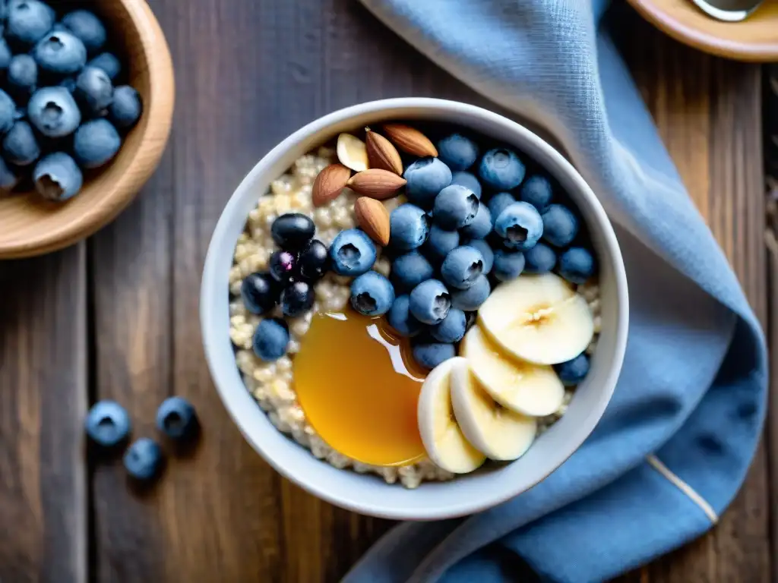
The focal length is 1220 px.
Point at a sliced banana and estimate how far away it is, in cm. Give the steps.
Position in the image: (444, 422)
Endpoints: (434, 367), (455, 472)
Apparent size = sqrt((455 - 434)**2 + (472 - 367)**2) = 107 px
True size ~ 3.5 cm
Depth = focal length * true size / apparent size = 1220 * 3.5 / 107 = 39.9 cm
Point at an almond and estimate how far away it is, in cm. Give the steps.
Position in the image: (377, 184)
Endpoints: (346, 183), (404, 184)
Apparent size = sqrt((404 - 346)**2 + (184 - 183)**2) = 58 px
True size ~ 2.0 cm
Depth = focal length * true size / apparent size = 1220 * 2.0 / 58 = 42.1 cm
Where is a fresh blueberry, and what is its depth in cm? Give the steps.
Position in the image: (425, 181)
Endpoints: (413, 203), (439, 159)
Apparent size = sqrt((439 - 413)**2 + (203 - 159)**2) = 51 px
True size ~ 1.7 cm
Depth = focal length * true size / apparent size = 1220 * 1.7 / 51 = 40.7 cm
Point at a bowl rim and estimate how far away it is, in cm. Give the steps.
Position in the image: (228, 370)
Endpoints: (206, 349), (620, 259)
Apparent size = sqrt((620 - 206)**2 + (349 - 259)**2) = 424 px
True size ~ 14.0 cm
Depth = focal length * true size / apparent size = 1220 * 14.0 / 424 = 40.3 cm
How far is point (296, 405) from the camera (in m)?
0.415
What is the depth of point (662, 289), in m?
0.461
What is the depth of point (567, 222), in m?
0.409
